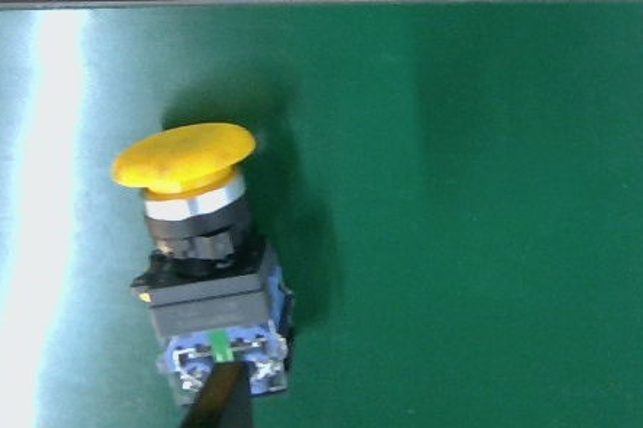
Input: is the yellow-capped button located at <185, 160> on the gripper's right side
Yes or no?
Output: No.
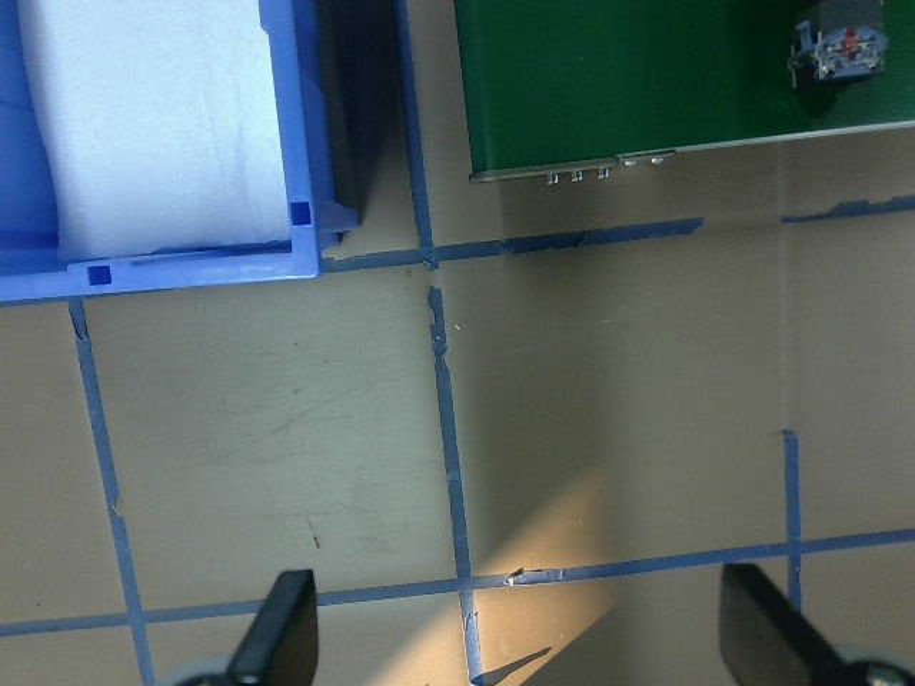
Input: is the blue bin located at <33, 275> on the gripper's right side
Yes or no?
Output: No.
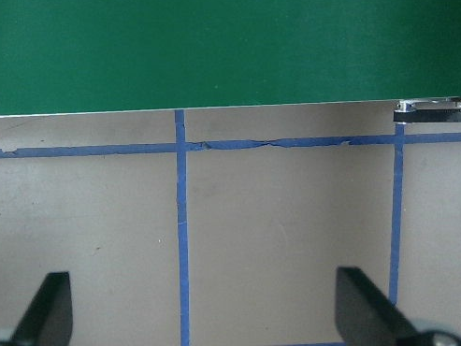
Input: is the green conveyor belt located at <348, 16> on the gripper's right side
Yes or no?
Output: Yes.
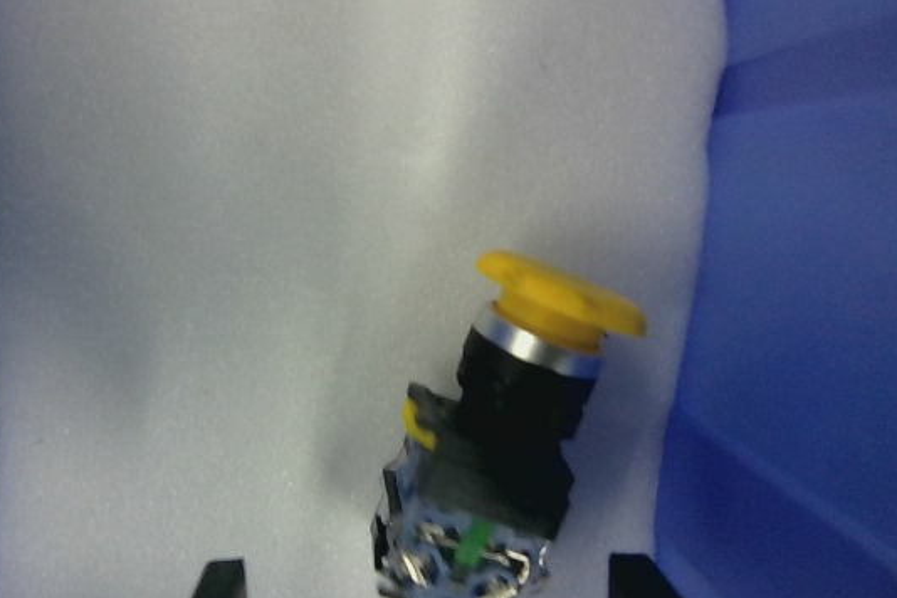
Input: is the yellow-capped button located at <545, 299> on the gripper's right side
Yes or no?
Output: Yes.
